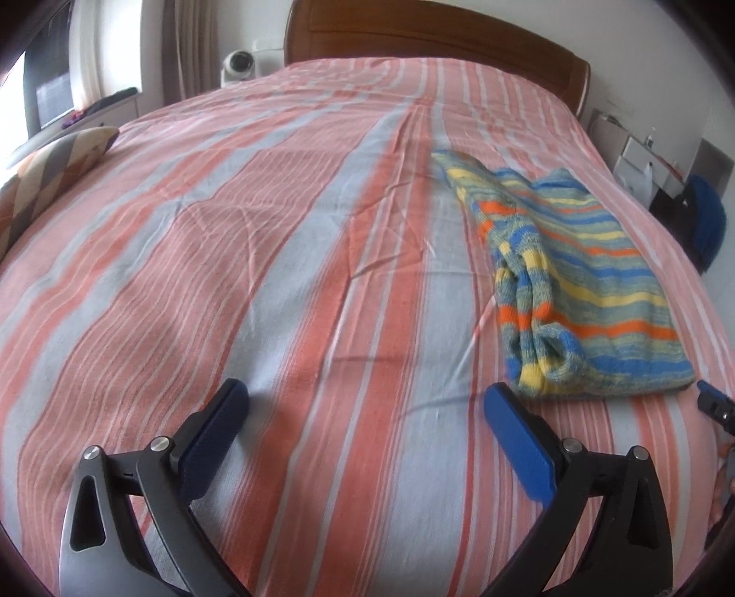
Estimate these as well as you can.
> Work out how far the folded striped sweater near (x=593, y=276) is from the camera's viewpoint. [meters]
~0.135 meters
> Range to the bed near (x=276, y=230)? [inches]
~6.1 inches
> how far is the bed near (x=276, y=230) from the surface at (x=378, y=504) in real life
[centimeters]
~14.5 centimeters
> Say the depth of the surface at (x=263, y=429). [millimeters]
~85 millimeters
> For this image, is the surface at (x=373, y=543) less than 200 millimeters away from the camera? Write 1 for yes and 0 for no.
1
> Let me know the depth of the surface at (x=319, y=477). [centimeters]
~7.8 centimeters
